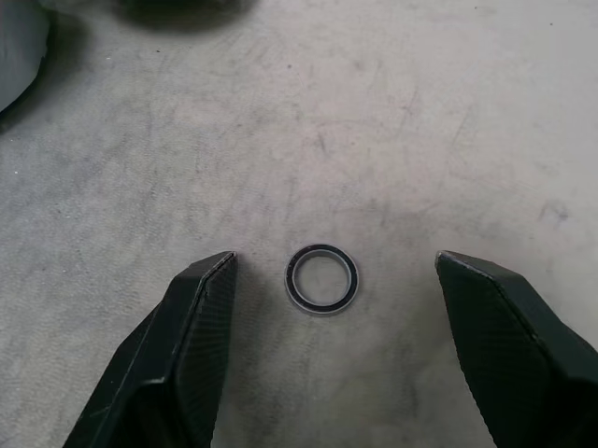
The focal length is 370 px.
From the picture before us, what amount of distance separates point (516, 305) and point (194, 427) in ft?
0.207

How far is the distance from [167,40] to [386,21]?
90mm

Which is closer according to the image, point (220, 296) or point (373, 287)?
point (220, 296)

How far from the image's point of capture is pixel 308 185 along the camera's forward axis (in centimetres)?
12.0

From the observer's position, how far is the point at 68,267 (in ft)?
0.338

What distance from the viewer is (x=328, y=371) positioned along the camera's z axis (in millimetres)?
97

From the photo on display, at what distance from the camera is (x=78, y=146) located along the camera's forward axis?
119mm

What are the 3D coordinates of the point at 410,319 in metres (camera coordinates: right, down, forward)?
(0.033, 0.027, 0.104)

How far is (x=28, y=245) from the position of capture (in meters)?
0.104

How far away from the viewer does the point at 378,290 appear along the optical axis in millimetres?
107

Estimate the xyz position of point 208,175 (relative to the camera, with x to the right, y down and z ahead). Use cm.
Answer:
(-2.7, -1.6, 11.9)

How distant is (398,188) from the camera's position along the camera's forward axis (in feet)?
0.400

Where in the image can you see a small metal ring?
[321,277]

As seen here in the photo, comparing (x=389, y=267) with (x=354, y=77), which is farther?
(x=354, y=77)

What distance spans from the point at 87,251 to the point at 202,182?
0.039 m

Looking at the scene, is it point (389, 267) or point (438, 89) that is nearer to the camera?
point (389, 267)

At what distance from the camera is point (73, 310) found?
98 mm
